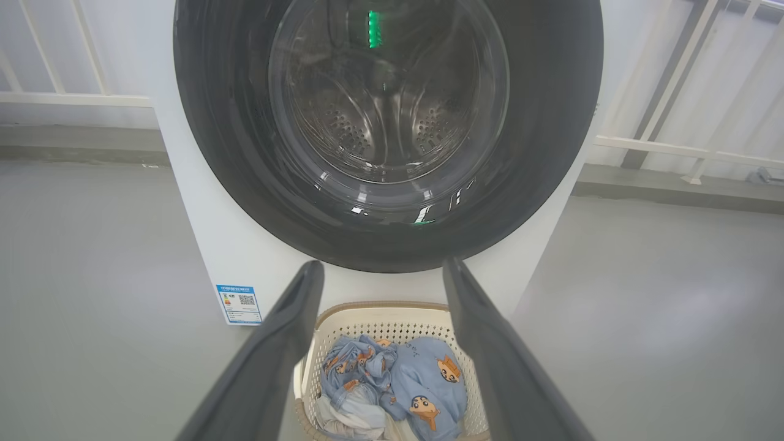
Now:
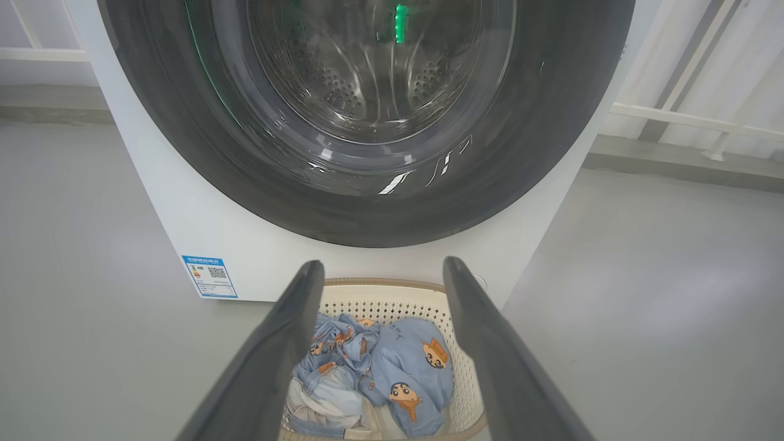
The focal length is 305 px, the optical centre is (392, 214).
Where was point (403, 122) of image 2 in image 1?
[419, 164]
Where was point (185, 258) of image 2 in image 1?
[218, 287]
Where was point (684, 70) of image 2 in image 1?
[657, 103]
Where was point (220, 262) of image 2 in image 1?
[251, 290]
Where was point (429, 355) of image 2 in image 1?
[443, 371]
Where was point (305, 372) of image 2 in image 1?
[332, 389]
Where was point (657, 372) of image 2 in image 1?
[651, 382]
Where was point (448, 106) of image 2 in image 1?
[454, 152]
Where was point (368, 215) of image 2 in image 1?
[389, 245]
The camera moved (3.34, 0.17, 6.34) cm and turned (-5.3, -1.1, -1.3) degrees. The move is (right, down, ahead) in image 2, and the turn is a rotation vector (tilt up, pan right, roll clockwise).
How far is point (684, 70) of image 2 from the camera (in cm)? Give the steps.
Same point in image 1: (657, 103)
Lens distortion: too large to triangulate
Depth ≈ 109.8 cm
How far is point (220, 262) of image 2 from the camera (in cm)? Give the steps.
Same point in image 1: (251, 290)
Lens distortion: small
Corrected for the turn = (251, 290) rotated by (5.3, 1.1, 1.3) degrees = (259, 257)
Shift in x = 259 - 220 = 39 px
Pixels from centre = 259 - 392 = -133 px
Depth = (focal length * move right - pixels from centre * move ahead) / shift = (305 * 3.34 - (-133) * 6.34) / 39 = (1018.7 - (-843.22)) / 39 = 1861.92 / 39 = 47.7 cm
